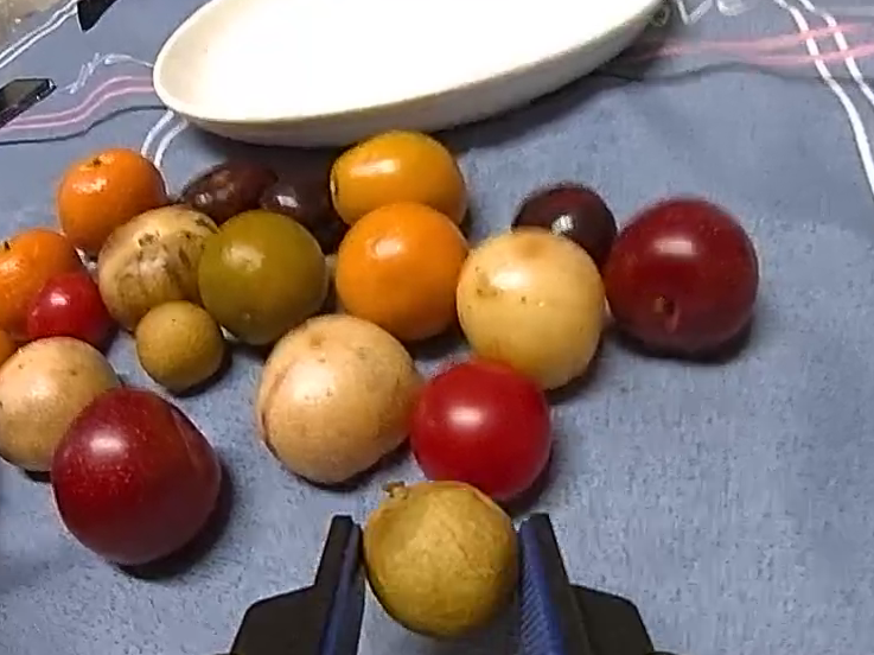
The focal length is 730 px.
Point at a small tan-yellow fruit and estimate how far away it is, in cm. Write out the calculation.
Pixel: (440, 559)
Opposite edges: (433, 481), (450, 639)
Span in pixels = sqrt((450 - 433)^2 + (639 - 481)^2) = 159 px
Actual span: about 2.6 cm
Depth = focal length * actual span / span in pixels = 730 * 2.6 / 159 = 11.9 cm
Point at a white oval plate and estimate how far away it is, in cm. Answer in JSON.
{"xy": [414, 25], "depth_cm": 35.0}
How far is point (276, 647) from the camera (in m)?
0.084
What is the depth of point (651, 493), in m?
0.155
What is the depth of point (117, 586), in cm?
16.4
